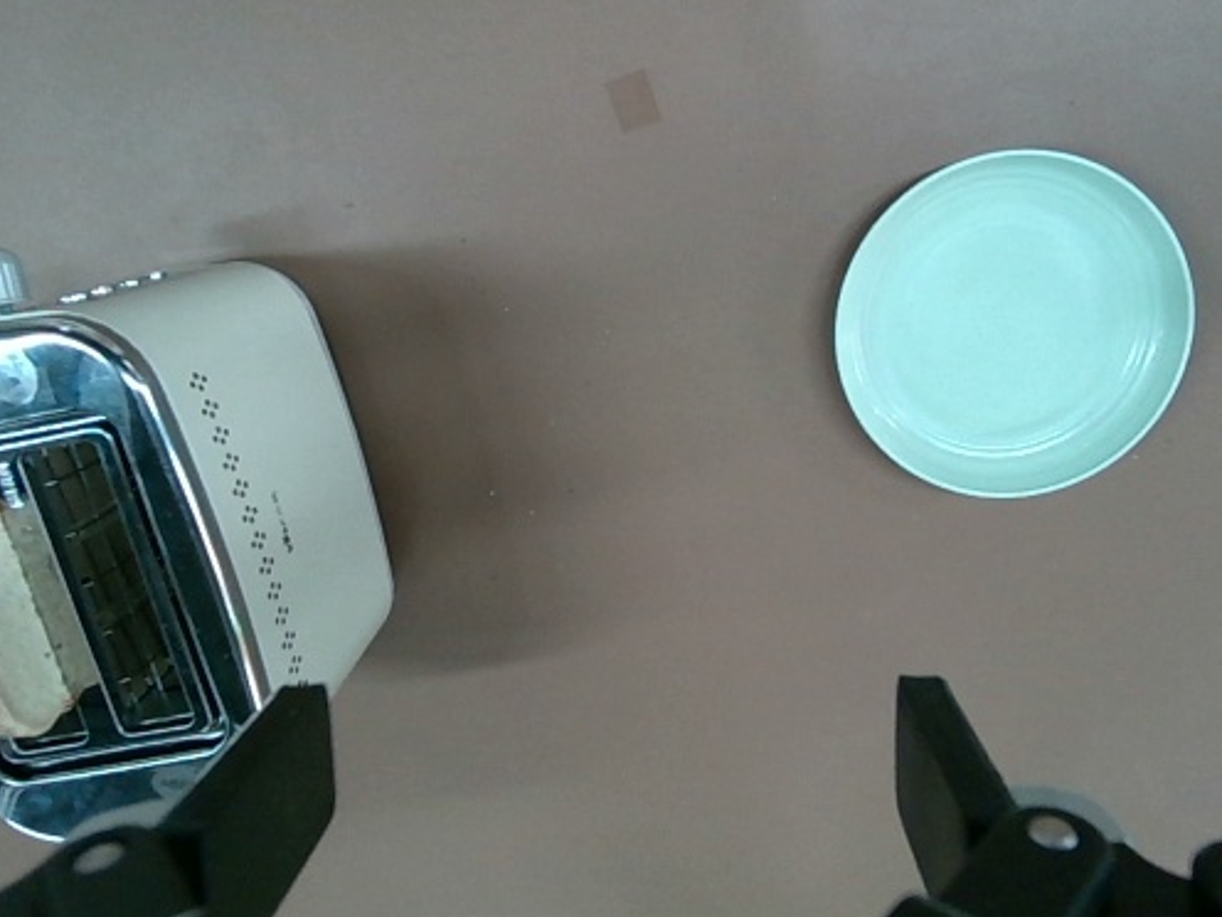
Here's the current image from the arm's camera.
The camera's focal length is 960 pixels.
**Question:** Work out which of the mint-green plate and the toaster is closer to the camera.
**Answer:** The toaster.

